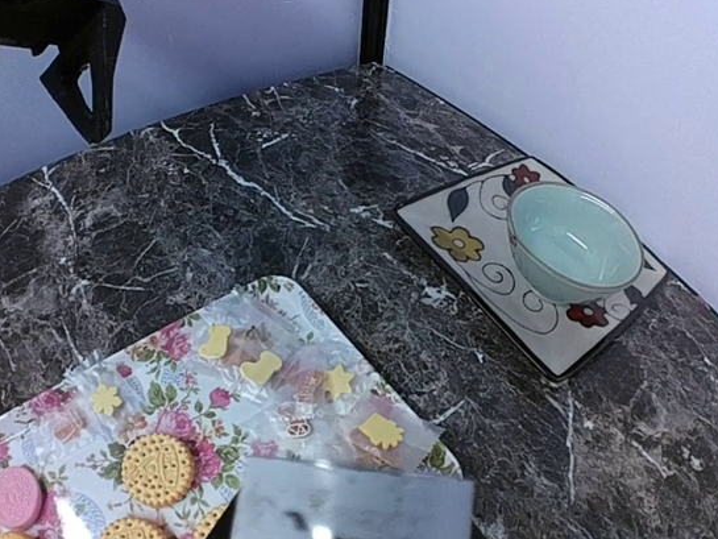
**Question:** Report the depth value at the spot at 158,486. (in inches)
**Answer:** 9.0 in

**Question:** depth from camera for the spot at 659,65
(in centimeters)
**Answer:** 35.4 cm

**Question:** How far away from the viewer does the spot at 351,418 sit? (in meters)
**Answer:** 0.275 m

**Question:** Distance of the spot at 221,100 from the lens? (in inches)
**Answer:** 23.9 in

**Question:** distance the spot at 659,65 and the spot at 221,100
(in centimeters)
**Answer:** 56.5 cm

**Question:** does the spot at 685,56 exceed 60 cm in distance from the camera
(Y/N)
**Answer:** N

